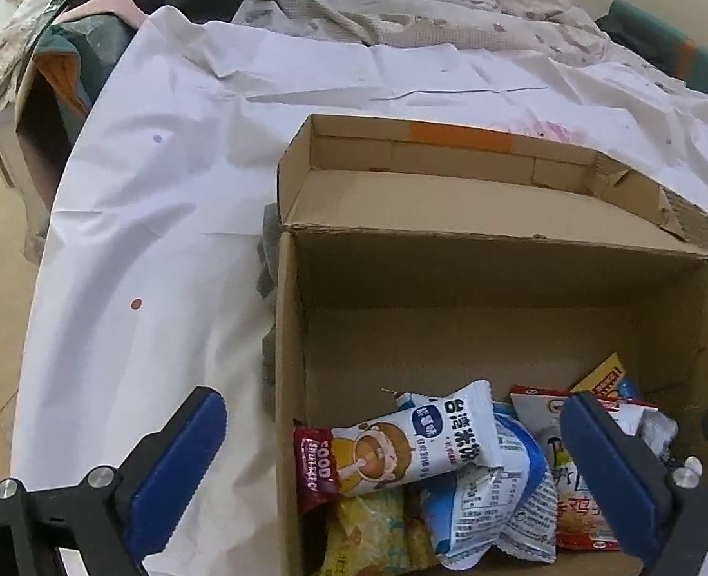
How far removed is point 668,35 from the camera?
780 millimetres

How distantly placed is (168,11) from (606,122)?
682mm

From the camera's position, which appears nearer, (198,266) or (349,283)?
(349,283)

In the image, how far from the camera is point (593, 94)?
23.04 inches

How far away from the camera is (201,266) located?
0.33 metres

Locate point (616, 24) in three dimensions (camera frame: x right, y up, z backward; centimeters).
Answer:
(92.6, 96.3, -96.3)

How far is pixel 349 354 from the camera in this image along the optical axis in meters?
0.26

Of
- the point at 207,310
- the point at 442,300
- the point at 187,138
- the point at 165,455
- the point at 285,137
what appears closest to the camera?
the point at 165,455

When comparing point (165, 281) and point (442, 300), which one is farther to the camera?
point (165, 281)

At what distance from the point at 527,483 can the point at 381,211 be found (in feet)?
0.51

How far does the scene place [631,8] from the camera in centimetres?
90.4

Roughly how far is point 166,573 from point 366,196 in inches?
10.72

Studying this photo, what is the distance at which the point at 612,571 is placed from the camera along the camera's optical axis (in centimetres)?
13.4

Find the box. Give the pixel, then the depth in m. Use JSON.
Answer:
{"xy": [706, 330], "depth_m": 0.194}

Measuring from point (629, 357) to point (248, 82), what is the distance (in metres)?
0.53

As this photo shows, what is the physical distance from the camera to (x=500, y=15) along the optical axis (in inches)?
28.00

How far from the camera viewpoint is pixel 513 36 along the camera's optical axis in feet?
2.22

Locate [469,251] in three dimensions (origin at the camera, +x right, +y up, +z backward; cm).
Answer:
(5.9, 1.8, -19.5)
